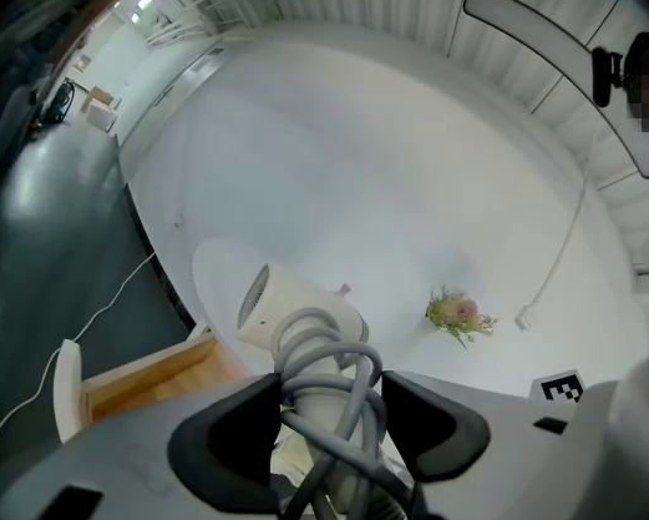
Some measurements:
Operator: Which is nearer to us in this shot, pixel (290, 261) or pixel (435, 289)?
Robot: pixel (435, 289)
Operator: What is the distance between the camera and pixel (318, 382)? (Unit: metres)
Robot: 0.090
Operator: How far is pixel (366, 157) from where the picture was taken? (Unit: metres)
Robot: 0.844
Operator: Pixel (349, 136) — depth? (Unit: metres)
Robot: 0.880
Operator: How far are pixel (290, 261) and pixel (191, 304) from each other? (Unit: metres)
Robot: 0.656
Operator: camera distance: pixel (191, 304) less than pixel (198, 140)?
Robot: yes
